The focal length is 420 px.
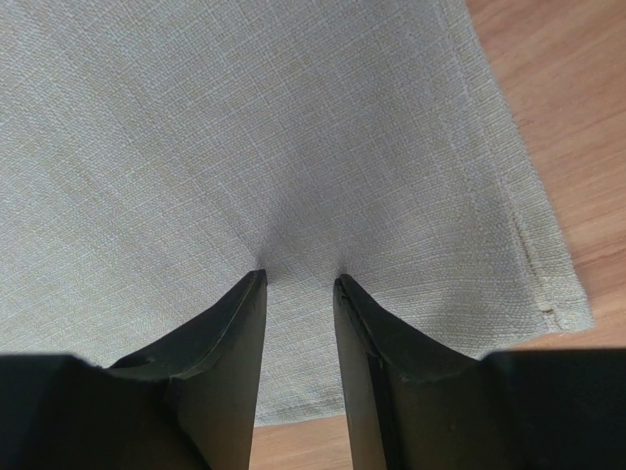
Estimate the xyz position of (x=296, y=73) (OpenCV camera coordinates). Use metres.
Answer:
(-0.005, -0.045, 0.117)

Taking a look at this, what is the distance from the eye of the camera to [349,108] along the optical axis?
0.120m

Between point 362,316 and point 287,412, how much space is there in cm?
11.8

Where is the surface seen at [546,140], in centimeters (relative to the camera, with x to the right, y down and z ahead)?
(6.5, -2.6, 11.7)

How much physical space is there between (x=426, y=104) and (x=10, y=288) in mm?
188

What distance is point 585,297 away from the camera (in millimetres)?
142

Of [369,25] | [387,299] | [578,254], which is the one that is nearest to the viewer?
[369,25]

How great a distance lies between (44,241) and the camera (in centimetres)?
16.3

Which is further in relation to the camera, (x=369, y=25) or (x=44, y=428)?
(x=369, y=25)

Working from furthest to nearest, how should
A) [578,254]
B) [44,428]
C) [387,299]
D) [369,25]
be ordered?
1. [387,299]
2. [578,254]
3. [369,25]
4. [44,428]

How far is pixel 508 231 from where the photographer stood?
13.3cm

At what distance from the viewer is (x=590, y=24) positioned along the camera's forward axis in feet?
0.335

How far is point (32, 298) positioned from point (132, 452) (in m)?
0.175

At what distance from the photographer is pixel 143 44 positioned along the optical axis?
119 millimetres

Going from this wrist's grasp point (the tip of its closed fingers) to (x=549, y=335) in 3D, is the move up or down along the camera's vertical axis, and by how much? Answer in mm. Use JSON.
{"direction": "down", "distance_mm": 20}

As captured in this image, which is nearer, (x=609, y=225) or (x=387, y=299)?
(x=609, y=225)

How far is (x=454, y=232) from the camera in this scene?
0.446ft

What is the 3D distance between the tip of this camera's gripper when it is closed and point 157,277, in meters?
0.060

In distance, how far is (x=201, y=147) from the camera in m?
0.133

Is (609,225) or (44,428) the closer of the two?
(44,428)

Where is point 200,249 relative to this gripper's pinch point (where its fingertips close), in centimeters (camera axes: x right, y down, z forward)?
(-3.8, -1.1, 0.5)

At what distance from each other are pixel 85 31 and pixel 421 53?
0.096 meters

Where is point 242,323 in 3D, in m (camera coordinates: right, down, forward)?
(-0.017, 0.021, 0.101)

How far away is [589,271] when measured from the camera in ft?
0.448

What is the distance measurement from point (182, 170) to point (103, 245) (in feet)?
0.167

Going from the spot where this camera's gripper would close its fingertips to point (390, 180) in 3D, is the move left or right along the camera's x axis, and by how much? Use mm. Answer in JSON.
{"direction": "right", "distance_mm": 28}

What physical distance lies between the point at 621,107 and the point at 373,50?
0.066 m
